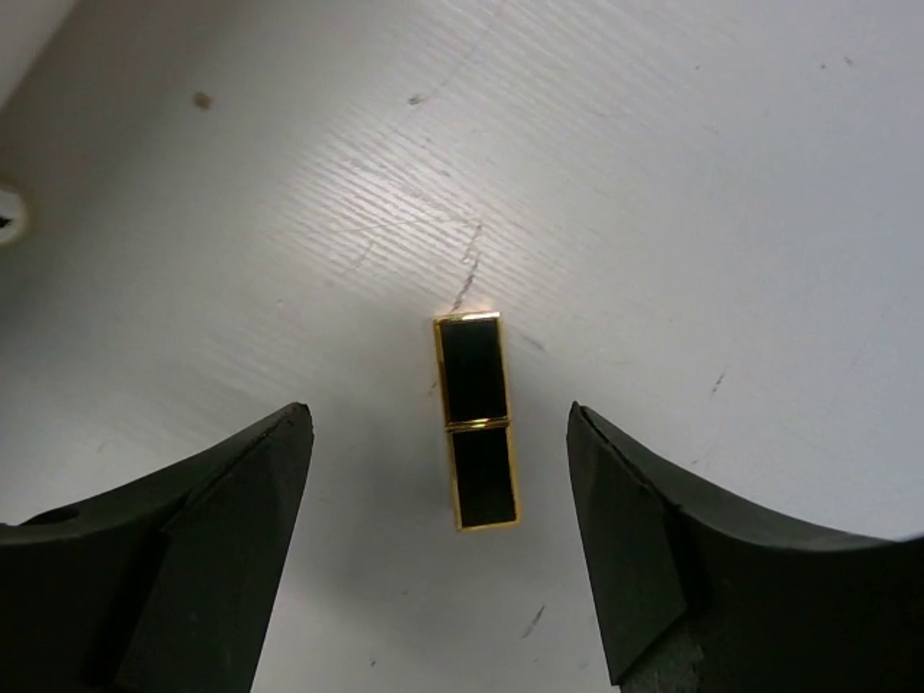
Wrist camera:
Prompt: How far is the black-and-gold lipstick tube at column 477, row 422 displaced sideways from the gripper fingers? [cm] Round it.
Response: That's 1 cm to the right.

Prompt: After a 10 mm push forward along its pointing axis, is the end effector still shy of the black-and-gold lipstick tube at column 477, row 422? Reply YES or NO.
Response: YES

